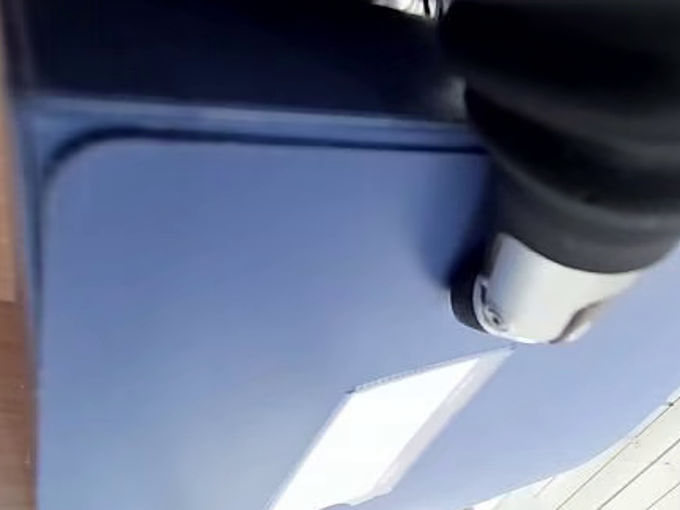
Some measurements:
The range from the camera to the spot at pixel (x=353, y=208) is 73 millimeters.
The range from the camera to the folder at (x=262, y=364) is 96 millimeters.
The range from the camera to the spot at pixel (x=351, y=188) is 70 millimeters.
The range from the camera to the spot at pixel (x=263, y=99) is 59 millimeters.
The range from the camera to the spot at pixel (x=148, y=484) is 117 millimeters.
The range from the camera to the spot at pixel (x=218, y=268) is 73 millimeters.
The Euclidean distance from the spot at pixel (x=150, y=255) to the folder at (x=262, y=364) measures 38 millimeters.
